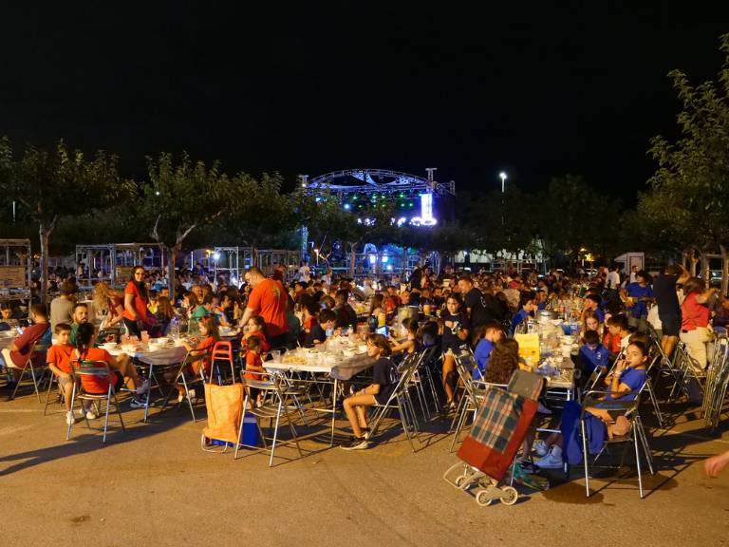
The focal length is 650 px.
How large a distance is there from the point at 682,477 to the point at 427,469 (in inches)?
84.8

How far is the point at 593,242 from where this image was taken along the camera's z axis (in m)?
39.9

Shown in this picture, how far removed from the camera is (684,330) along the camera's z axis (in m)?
9.23

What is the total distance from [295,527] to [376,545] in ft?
2.01

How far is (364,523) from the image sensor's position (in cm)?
457

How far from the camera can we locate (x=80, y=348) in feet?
22.4

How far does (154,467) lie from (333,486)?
65.0 inches

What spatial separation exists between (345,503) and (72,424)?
377cm

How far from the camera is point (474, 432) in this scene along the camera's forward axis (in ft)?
16.4

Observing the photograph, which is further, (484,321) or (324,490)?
(484,321)

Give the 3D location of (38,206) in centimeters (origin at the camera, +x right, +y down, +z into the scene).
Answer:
(-735, -151, 1474)

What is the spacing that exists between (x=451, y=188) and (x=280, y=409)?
54.0 metres

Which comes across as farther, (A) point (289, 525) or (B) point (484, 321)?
(B) point (484, 321)

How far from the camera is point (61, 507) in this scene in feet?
15.9

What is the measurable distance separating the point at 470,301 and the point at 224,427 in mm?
4018

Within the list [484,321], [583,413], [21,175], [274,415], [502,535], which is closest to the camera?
[502,535]

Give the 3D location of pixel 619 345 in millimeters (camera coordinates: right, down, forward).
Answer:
(3151, 886, 8086)

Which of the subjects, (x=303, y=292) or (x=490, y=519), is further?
(x=303, y=292)

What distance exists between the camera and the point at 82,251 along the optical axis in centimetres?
2442

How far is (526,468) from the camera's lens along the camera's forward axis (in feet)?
18.3

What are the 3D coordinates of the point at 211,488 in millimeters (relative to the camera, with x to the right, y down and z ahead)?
(-1228, 1722, 5238)

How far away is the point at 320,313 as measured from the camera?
932 centimetres

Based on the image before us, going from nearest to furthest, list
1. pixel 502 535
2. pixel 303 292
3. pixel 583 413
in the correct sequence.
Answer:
pixel 502 535 < pixel 583 413 < pixel 303 292
